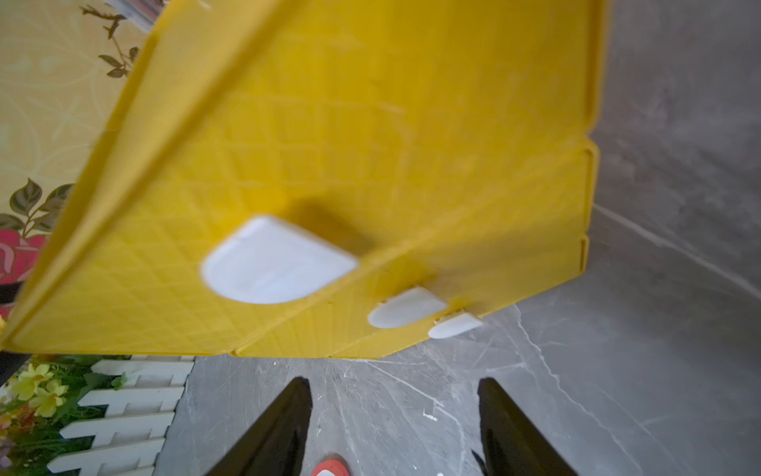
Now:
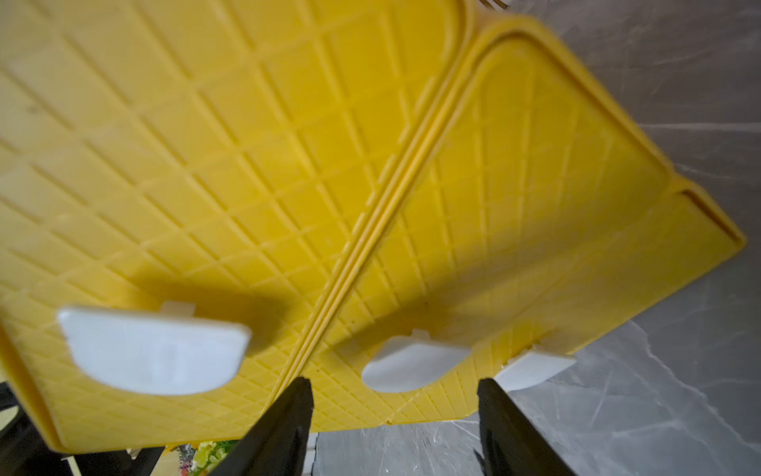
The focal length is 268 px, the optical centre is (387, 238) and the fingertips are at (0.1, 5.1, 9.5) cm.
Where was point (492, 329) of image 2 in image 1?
[456, 296]
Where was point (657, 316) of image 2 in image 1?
[529, 304]
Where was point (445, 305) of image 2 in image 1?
[439, 273]
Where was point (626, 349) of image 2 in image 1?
[507, 321]
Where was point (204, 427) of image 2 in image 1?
[189, 339]
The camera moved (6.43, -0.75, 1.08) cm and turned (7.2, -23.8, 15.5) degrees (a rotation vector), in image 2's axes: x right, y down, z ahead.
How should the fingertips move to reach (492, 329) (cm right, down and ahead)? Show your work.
In image 1: (456, 296)
Lens distortion: small
Corrected for the turn = (456, 296) rotated by (-7.2, 23.8, -15.5) degrees = (627, 307)
Shift in x = 627 - 492 = 135 px
Pixels from centre = 627 - 387 = 240 px
Depth = (focal length * move right - pixels from centre * move ahead) / shift = (268 * 6.43 - 240 * 1.08) / 135 = (1723.24 - 259.2) / 135 = 1464.04 / 135 = 10.8 cm
Right of the camera: about 4.2 cm
Down from the camera: about 3.4 cm
Offset = (right, down, depth) - fingertips = (4.2, 3.4, 10.8) - (0.1, 5.1, 9.5) = (4.1, -1.7, 1.3) cm
Between the fingers? no
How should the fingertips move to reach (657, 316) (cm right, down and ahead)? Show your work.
In image 1: (529, 304)
Lens distortion: small
Corrected for the turn = (529, 304) rotated by (-7.2, 23.8, -15.5) degrees = (766, 299)
Shift in x = 766 - 657 = 109 px
Pixels from centre = 766 - 387 = 379 px
Depth = (focal length * move right - pixels from centre * move ahead) / shift = (268 * 6.43 - 379 * 1.08) / 109 = (1723.24 - 409.32) / 109 = 1313.92 / 109 = 12.1 cm
Right of the camera: about 12.2 cm
Down from the camera: about 3.3 cm
Offset = (right, down, depth) - fingertips = (12.2, 3.3, 12.1) - (0.1, 5.1, 9.5) = (12.1, -1.8, 2.6) cm
Between the fingers? no
